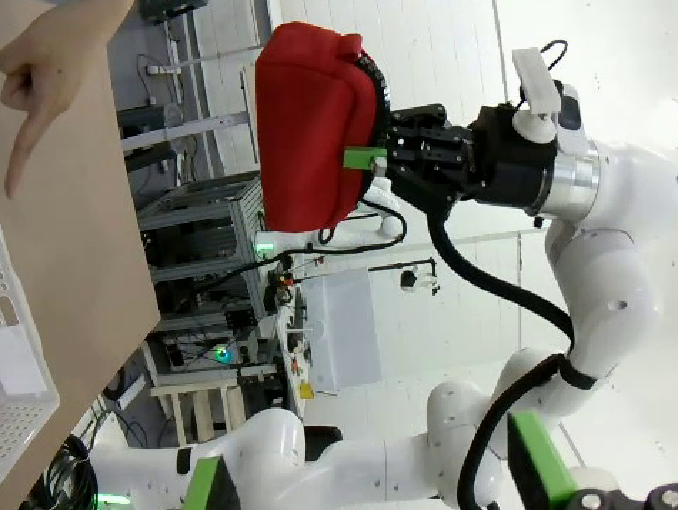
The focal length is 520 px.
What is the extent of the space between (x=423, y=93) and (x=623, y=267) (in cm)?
392.9

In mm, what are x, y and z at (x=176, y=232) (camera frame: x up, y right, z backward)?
(131, -874, -2701)

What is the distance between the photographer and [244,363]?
2.77 m

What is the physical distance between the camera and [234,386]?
8.913 feet

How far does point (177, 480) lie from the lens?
30.58 inches

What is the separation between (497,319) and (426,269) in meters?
1.81

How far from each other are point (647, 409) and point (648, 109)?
261.8cm

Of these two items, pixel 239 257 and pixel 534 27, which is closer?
pixel 239 257

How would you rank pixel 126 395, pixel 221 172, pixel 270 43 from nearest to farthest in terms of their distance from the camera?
1. pixel 270 43
2. pixel 126 395
3. pixel 221 172

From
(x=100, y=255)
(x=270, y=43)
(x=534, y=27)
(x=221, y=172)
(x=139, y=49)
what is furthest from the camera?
(x=221, y=172)

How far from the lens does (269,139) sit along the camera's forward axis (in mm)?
423

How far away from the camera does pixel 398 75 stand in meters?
4.07

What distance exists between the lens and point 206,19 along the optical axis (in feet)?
13.28

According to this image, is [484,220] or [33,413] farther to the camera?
[484,220]

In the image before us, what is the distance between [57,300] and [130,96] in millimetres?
2707

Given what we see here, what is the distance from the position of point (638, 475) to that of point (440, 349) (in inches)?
89.58

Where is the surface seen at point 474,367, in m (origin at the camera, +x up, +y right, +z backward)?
(-1.082, 1.314, -4.823)

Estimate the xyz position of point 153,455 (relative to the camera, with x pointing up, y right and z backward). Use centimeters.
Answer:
(-34.2, -32.6, -81.7)

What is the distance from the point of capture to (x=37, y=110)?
16.24 inches

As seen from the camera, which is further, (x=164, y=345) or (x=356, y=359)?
(x=164, y=345)

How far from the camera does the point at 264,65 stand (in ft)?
1.23

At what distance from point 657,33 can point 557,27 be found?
992mm

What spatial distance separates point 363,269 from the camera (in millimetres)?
2634
